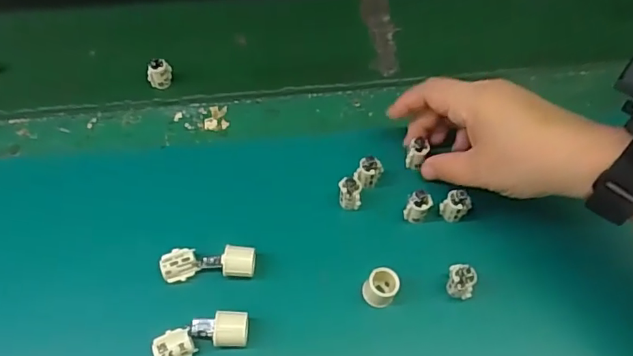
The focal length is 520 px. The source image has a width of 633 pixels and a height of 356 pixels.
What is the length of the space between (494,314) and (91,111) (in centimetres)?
36.3

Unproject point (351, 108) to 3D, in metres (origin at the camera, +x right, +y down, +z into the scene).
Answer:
(0.029, -0.057, 0.422)

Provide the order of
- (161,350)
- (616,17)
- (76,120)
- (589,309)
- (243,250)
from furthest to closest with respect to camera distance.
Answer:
(616,17), (76,120), (589,309), (243,250), (161,350)

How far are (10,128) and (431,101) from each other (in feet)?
1.067

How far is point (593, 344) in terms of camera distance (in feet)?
1.251

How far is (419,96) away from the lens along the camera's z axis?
0.349m

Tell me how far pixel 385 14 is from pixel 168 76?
215mm

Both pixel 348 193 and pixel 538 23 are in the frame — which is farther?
pixel 538 23

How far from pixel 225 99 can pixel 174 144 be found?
5.9 cm

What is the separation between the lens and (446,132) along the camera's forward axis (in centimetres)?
38.5

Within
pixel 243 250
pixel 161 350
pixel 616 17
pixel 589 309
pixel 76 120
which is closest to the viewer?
pixel 161 350

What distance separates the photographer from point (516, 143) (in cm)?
30.5

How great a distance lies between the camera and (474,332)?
1.374 feet

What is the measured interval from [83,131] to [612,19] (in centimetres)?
50.1

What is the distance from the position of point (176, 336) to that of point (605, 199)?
0.255 m

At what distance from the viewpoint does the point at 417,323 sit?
43.5 centimetres

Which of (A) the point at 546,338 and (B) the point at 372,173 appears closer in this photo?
(B) the point at 372,173

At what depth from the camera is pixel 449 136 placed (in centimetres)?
38.4

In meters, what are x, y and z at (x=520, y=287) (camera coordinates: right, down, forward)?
(0.153, 0.082, 0.388)

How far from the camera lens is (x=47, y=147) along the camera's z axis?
39.8 centimetres

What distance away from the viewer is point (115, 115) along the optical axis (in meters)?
0.419

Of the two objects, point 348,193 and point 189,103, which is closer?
point 348,193

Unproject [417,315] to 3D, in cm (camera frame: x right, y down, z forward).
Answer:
(8.4, 11.4, 43.1)
